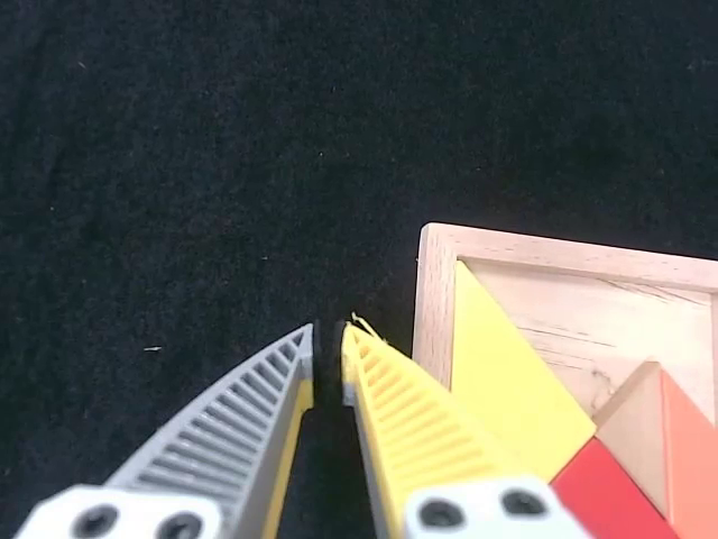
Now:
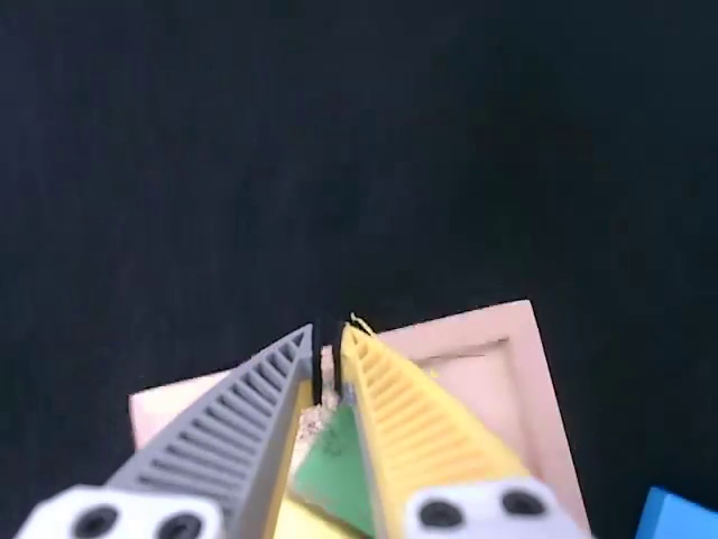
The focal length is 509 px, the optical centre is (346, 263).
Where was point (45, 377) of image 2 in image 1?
[354, 194]
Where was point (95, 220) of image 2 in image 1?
[420, 95]
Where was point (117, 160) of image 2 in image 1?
[447, 57]
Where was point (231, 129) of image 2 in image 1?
[533, 66]
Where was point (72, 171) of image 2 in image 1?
[413, 53]
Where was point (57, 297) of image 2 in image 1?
[379, 139]
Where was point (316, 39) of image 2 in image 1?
[609, 27]
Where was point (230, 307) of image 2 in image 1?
[501, 195]
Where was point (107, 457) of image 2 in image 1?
[384, 272]
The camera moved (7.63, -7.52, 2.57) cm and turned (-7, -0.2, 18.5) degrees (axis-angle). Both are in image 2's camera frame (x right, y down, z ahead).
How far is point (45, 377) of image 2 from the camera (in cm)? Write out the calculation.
Same point in image 1: (354, 194)
Lens distortion: small
Without the rotation = (354, 194) rotated by (7, 0.2, -18.5) degrees = (323, 131)
Shift in x = 323 - 45 = 278 px
Pixels from centre = 323 - 346 = -23 px
Depth = (focal length * move right - pixels from centre * move ahead) / shift = (509 * 7.63 - (-23) * 2.57) / 278 = (3883.67 - (-59.11)) / 278 = 3942.78 / 278 = 14.2 cm
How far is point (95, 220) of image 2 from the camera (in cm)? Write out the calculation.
Same point in image 1: (420, 95)
Lens distortion: small
Without the rotation = (420, 95) rotated by (7, 0.2, -18.5) degrees = (355, 7)
Shift in x = 355 - 95 = 260 px
Pixels from centre = 355 - 346 = 9 px
Depth = (focal length * move right - pixels from centre * move ahead) / shift = (509 * 7.63 - 9 * 2.57) / 260 = (3883.67 - 23.13) / 260 = 3860.54 / 260 = 14.8 cm
